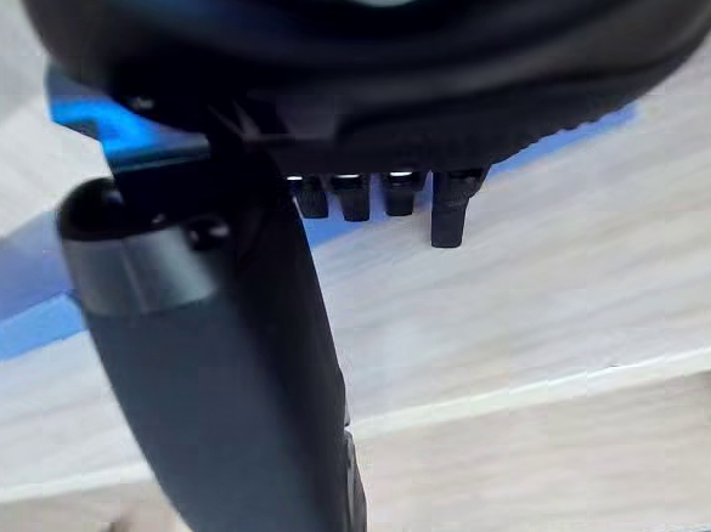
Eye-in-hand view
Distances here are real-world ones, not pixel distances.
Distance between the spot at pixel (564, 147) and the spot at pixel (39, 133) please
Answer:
48.5 cm
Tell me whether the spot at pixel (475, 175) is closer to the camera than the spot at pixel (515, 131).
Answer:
no
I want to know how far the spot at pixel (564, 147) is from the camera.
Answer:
18.9 cm
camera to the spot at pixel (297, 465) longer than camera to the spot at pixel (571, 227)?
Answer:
no
